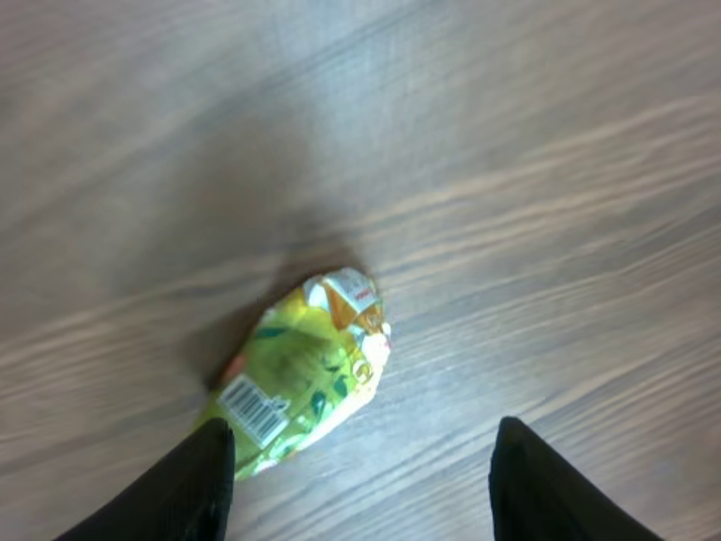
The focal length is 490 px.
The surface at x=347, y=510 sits 34 cm from the camera.
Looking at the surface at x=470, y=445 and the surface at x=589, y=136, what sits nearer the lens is the surface at x=589, y=136.
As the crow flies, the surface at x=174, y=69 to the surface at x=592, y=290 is 28 cm.
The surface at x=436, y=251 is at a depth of 29 cm.
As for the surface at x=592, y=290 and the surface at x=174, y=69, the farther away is the surface at x=592, y=290.
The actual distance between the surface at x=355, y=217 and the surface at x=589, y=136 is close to 15 cm.
